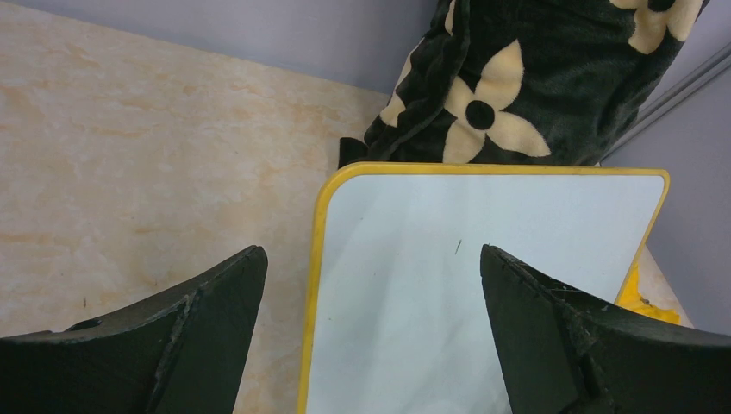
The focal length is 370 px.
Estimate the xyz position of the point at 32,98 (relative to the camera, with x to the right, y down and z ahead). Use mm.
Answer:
(-376, -120, 407)

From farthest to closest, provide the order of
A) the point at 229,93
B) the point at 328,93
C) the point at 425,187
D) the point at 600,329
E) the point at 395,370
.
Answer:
the point at 328,93, the point at 229,93, the point at 395,370, the point at 425,187, the point at 600,329

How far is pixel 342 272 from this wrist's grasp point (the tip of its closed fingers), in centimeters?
7.1

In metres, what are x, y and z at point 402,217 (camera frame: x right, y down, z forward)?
(0.019, 0.006, 0.221)

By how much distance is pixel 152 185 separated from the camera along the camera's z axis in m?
0.407

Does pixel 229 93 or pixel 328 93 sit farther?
pixel 328 93

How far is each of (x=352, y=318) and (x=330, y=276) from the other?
37 millimetres

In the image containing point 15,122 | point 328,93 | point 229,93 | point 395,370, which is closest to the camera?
point 395,370

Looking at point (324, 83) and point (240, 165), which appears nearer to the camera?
point (240, 165)

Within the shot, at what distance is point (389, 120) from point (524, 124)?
0.522ft

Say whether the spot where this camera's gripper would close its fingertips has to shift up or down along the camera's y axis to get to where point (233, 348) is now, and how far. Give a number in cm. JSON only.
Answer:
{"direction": "down", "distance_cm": 2.5}

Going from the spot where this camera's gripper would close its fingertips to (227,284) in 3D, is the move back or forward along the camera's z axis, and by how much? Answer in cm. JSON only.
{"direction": "back", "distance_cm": 3.9}

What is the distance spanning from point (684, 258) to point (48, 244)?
3.298 ft

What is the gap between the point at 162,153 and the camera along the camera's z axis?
43.4 centimetres

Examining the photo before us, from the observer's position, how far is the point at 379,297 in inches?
9.30

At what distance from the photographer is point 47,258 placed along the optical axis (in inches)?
13.06

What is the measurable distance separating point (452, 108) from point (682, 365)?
0.392m

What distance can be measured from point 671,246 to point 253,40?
2.904 feet

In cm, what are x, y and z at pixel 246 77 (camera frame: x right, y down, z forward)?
(-18.9, -19.5, 55.8)

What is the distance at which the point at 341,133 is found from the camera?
1.880ft

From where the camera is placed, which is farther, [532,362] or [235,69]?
[235,69]

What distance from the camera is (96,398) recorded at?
0.196ft

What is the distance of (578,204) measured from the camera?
0.297 m

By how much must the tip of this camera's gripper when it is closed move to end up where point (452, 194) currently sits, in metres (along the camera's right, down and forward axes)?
(0.050, -0.027, 0.083)

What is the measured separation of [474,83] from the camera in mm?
400

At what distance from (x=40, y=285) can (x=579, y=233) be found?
46.5 cm

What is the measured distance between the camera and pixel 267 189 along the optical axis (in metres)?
0.465
